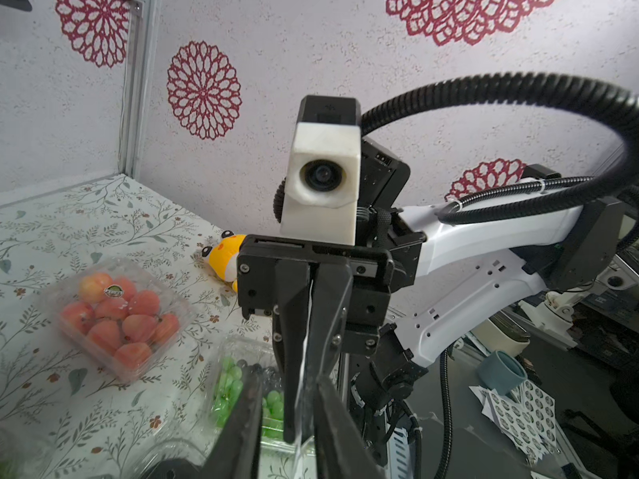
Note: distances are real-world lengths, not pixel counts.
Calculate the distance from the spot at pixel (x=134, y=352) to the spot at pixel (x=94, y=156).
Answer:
Somewhere around 22.3 in.
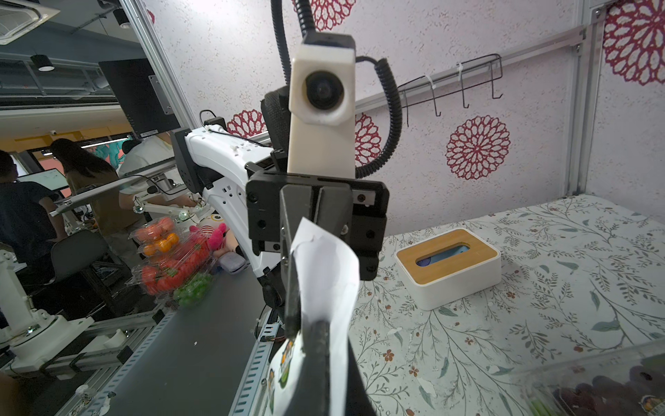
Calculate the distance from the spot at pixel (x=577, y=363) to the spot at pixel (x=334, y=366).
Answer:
Somewhere around 17.8 in.
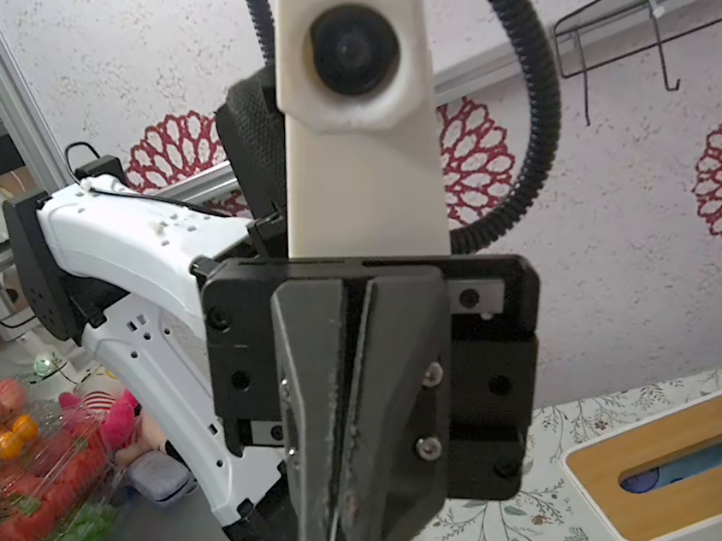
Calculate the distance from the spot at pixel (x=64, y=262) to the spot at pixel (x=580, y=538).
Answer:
Somewhere around 19.2 in.
